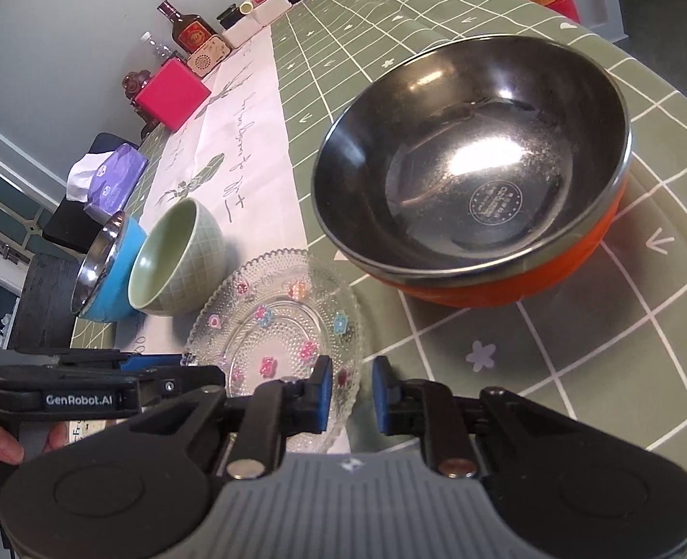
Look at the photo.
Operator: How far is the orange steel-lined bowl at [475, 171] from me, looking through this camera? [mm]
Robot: 154 mm
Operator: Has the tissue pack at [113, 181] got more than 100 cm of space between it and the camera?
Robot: Nope
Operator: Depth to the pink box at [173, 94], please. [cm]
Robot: 61.5 cm
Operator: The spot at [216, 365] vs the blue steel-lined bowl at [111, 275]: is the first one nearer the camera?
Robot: Yep
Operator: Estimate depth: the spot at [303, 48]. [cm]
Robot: 47.5 cm
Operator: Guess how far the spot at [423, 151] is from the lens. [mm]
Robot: 164 mm
